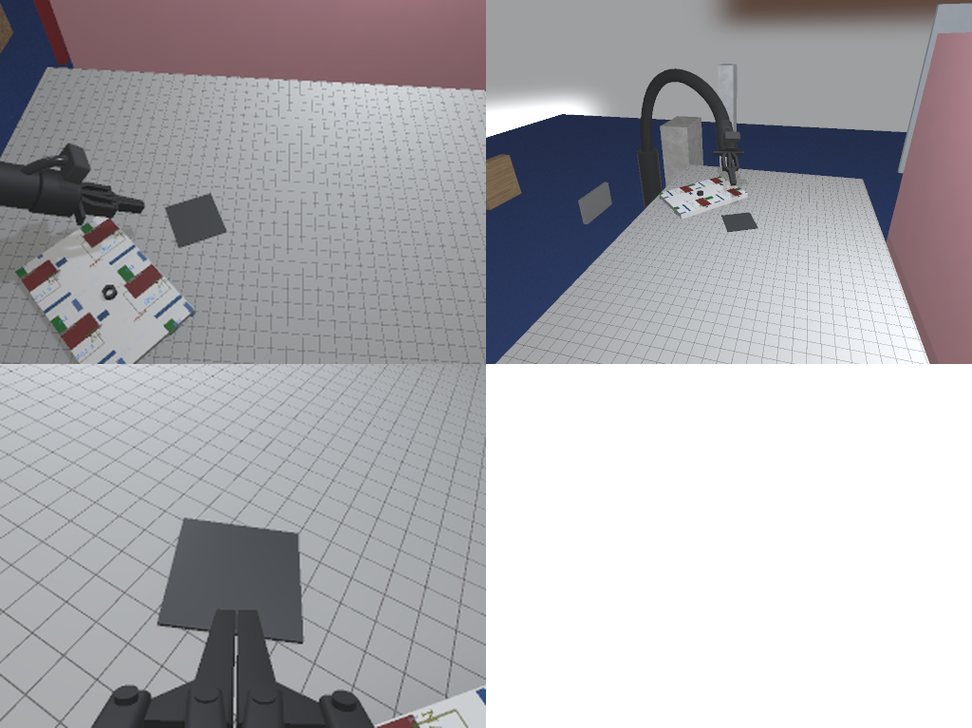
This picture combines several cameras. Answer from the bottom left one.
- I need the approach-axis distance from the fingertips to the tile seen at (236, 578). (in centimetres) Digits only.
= 10.6
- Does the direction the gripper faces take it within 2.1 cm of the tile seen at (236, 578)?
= yes
